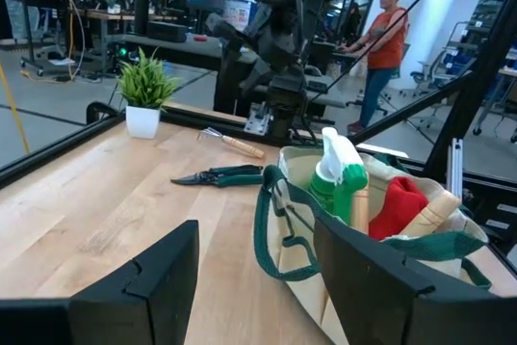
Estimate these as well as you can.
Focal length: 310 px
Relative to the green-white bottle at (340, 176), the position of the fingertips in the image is lower.
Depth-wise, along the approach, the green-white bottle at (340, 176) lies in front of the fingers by 12 cm.
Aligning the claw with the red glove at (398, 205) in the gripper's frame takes 15 cm right and 7 cm down.
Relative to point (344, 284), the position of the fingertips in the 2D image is higher.
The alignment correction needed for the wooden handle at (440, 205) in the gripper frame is 16 cm right and 5 cm down.
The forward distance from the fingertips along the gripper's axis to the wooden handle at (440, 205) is 12 cm.
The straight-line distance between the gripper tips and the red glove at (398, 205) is 24 cm.
